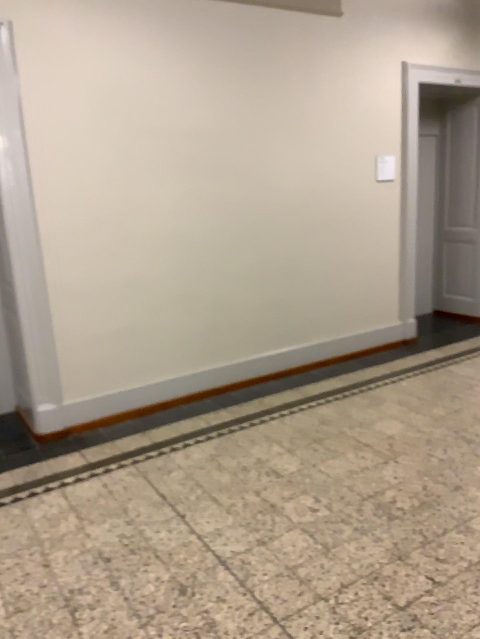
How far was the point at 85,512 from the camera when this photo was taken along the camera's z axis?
2641 millimetres

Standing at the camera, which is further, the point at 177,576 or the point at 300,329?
the point at 300,329

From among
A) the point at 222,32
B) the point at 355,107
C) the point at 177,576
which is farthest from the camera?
the point at 355,107

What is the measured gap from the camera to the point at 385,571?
212cm

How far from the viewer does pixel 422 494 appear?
263 centimetres

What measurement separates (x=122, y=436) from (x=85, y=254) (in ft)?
3.95

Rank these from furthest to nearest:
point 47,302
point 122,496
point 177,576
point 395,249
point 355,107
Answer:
point 395,249 > point 355,107 > point 47,302 > point 122,496 > point 177,576

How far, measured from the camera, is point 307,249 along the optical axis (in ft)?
14.6

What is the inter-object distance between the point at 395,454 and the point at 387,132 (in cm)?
295

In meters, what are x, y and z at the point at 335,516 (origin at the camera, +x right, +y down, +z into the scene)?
(0.45, 0.95, 2.49)

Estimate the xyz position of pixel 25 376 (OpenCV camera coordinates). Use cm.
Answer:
(-148, 45, 371)

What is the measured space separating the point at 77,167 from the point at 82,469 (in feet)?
6.03

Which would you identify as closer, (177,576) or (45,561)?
(177,576)

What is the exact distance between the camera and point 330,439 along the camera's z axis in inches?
128

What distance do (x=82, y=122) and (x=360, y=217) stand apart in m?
2.48

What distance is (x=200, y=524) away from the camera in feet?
8.16

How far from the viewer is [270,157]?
412 centimetres

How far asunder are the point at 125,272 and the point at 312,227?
166 centimetres

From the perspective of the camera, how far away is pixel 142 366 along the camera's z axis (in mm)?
3832

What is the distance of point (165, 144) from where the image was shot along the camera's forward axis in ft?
12.0

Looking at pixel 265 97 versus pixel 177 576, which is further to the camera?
pixel 265 97

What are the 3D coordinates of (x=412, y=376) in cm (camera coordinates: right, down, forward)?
(137, 51, 424)

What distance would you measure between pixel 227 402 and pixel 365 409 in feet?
3.26
